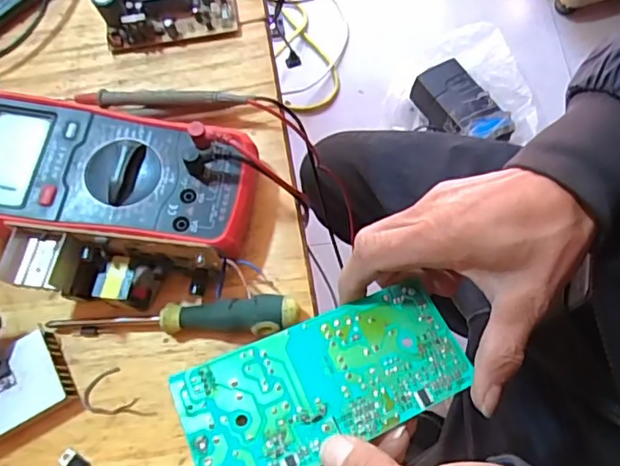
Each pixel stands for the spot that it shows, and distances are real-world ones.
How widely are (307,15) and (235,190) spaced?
81.2 centimetres

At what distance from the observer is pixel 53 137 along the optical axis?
37.2cm

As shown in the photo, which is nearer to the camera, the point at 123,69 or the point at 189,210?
the point at 189,210

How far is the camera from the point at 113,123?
0.375 meters

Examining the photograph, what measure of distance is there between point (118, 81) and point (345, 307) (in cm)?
25.8

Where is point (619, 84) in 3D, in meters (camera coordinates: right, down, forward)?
(0.180, -0.086, 0.292)

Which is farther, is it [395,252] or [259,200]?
[259,200]

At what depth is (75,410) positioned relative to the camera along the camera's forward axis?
368mm

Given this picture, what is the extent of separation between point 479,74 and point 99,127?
0.797 m

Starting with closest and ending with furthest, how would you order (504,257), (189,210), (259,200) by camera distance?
(504,257) < (189,210) < (259,200)

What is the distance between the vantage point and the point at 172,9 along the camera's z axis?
0.438 metres

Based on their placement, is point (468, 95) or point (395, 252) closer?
point (395, 252)

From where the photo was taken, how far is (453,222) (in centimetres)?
28.4

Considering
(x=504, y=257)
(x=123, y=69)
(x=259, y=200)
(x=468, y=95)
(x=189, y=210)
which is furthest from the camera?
(x=468, y=95)

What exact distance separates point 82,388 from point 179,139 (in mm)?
167

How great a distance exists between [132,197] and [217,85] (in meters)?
0.121

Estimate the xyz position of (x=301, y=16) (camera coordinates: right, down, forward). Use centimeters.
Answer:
(-1.3, -42.3, 106.5)

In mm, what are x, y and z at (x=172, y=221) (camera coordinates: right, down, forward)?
(-83, -8, 359)

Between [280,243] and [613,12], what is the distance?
3.300ft

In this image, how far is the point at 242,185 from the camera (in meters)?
0.362

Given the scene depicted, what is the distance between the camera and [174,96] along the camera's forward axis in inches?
15.92

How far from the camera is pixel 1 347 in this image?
37.8 centimetres

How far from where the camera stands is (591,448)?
39.5cm
